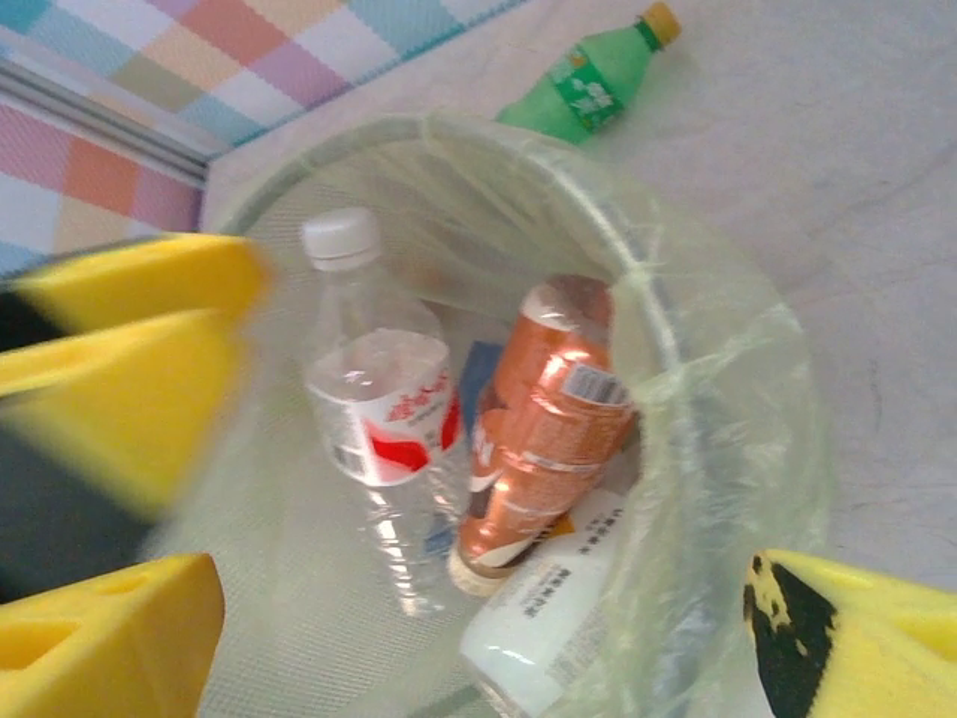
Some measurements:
Suppose the picture is rotated 180 degrees. Which side of the gripper would the green bottle at (583,91) then be on, left or right? Left.
Switching sharp focus from the green bottle at (583,91) to the white-labelled bottle at (554,634), should the focus distance move nearer or farther? Nearer.
